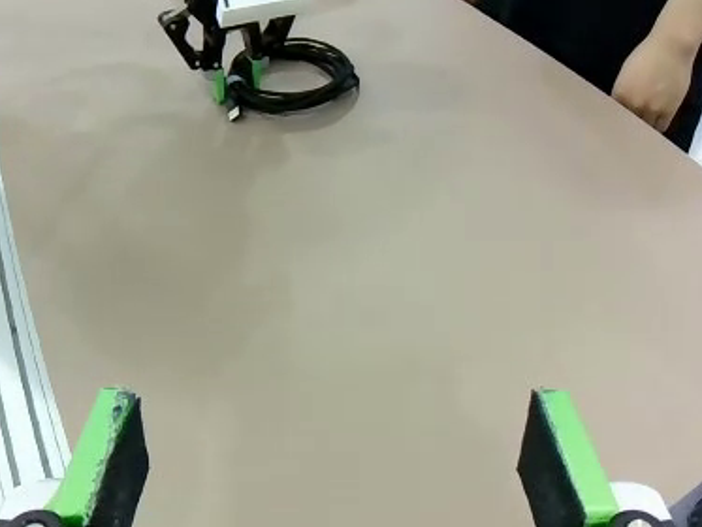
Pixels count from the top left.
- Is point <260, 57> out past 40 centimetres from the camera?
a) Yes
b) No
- a
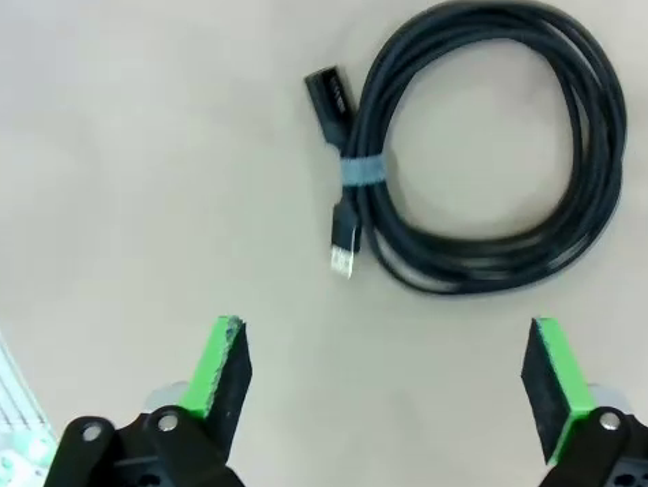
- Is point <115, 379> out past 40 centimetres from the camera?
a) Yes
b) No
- b
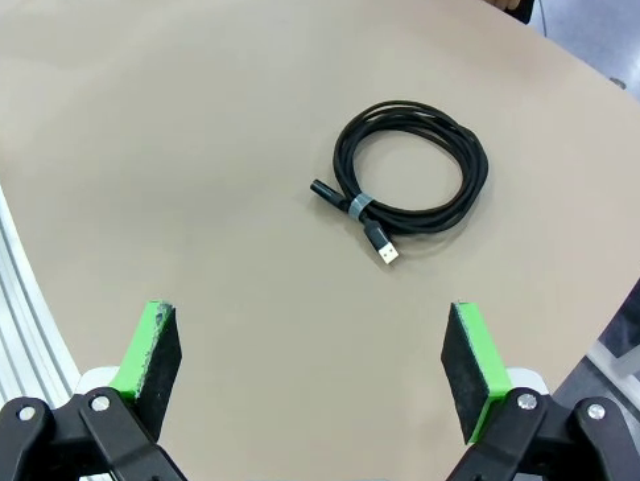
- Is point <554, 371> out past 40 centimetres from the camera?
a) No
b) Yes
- a
